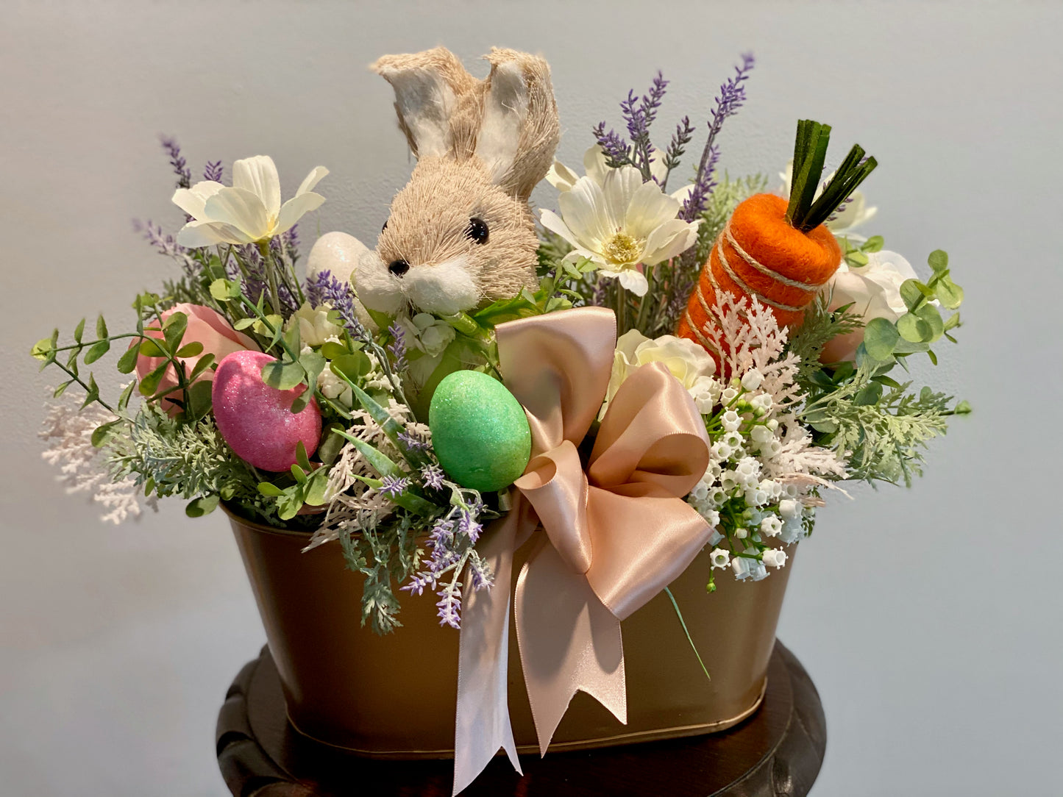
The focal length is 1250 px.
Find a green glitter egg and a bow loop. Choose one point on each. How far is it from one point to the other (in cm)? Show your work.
Green glitter egg: at (478, 431), depth ≈ 55.6 cm
Bow loop: at (649, 438), depth ≈ 57.0 cm
Difference in the image plane ≈ 7.8 cm
Depth difference = 57.0 − 55.6 = 1.4 cm
Straight-line distance = √(difference in the image plane² + depth difference²) = √(7.8² + 1.4²) = 7.9 cm
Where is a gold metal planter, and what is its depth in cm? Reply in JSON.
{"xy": [425, 656], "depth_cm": 62.8}
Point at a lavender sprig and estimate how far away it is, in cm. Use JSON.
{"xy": [712, 151], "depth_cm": 71.4}
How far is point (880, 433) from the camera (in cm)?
61.7
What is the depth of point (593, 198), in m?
0.640
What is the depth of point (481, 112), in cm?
62.9
